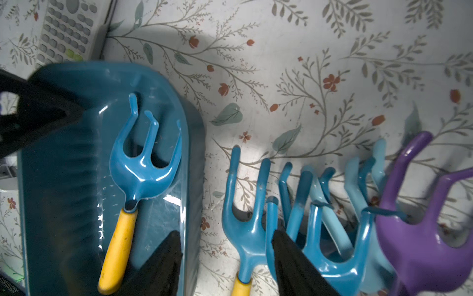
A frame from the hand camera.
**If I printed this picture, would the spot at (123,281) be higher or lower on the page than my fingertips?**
lower

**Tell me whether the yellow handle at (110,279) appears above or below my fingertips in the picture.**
below

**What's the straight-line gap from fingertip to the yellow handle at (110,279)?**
about 0.187 m

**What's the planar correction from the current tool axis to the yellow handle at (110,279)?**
left: 0.135 m, down: 0.123 m

